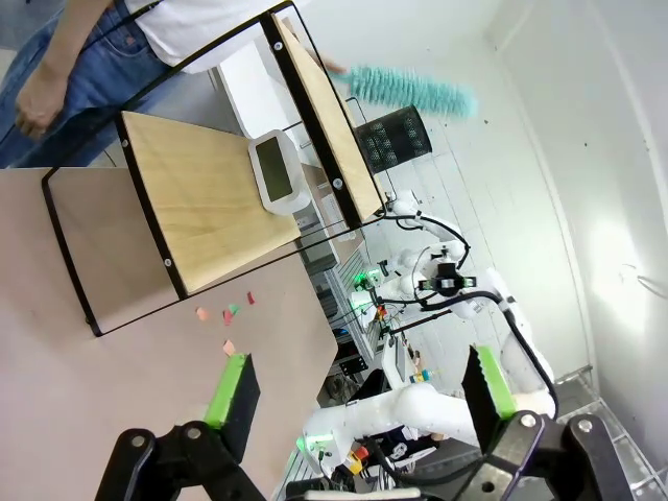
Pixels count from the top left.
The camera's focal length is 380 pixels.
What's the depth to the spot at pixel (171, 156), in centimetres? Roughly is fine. The camera is 39 cm from the spot at pixel (171, 156).
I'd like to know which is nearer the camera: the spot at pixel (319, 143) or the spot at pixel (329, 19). Pretty sure it's the spot at pixel (319, 143).
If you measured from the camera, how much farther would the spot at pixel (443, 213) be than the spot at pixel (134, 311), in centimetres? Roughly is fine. by 317 cm
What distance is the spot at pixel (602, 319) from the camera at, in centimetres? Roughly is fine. It's 297 cm away.
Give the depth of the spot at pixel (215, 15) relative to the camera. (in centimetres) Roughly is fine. It's about 50 cm away.
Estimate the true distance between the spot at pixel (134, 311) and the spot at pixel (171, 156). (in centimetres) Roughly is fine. It comes to 22 cm.
